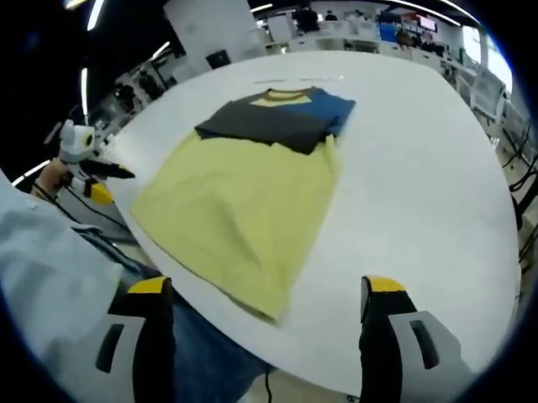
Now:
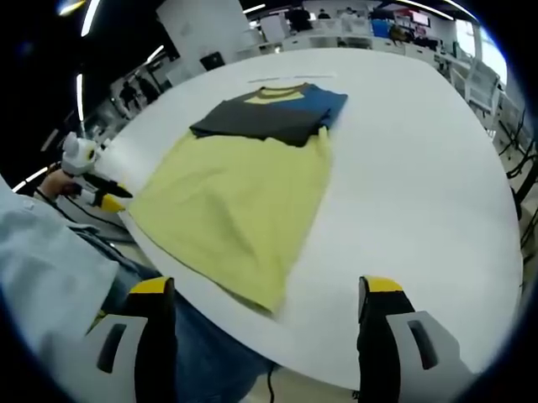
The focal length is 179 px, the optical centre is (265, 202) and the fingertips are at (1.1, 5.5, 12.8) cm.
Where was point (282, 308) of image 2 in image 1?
[285, 315]
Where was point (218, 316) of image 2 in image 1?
[220, 320]
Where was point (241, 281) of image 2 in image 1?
[244, 287]
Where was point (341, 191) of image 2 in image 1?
[347, 199]
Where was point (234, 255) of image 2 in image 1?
[237, 261]
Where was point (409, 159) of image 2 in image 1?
[415, 169]
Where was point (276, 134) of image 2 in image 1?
[282, 140]
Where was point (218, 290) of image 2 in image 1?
[221, 295]
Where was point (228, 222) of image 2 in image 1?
[231, 226]
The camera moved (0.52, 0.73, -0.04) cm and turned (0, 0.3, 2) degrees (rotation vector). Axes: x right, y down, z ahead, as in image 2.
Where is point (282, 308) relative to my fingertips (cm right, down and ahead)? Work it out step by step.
Same point in image 1: (285, 315)
Lens distortion: too large to triangulate
Depth by eye ≈ 13.3 cm
Right of the camera ≈ 1.4 cm
Down from the camera ≈ 9.1 cm
From the fingertips = (right, down, depth) − fingertips = (1.4, 9.1, 13.3) − (1.1, 5.5, 12.8) = (0.3, 3.6, 0.5) cm
Between the fingers? no
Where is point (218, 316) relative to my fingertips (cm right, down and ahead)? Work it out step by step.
Same point in image 1: (220, 320)
Lens distortion: too large to triangulate
Depth by eye ≈ 14.3 cm
Right of the camera ≈ -4.5 cm
Down from the camera ≈ 11.0 cm
From the fingertips = (right, down, depth) − fingertips = (-4.5, 11.0, 14.3) − (1.1, 5.5, 12.8) = (-5.6, 5.5, 1.5) cm
Between the fingers? no
